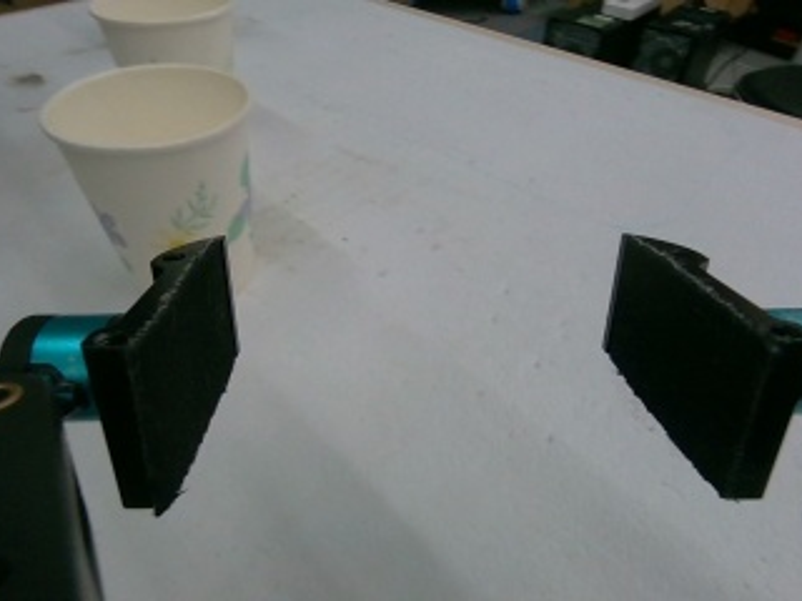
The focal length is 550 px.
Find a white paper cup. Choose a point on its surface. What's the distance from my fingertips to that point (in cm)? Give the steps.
Where the fingertips would meet: at (421, 331), depth ≈ 11.2 cm
White paper cup: at (144, 123), depth ≈ 22.8 cm
Forward = object depth − fingertip depth = 22.8 − 11.2 = 11.6 cm
Right of the fingertips ≈ -10.7 cm
Down from the fingertips ≈ -8.1 cm
Straight-line distance = √(forward² + right² + down²) = √(11.6² + (-10.7)² + (-8.1)²) = 17.7 cm
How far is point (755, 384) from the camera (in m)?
0.07
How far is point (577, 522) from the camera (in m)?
0.17
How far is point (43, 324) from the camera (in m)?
0.08
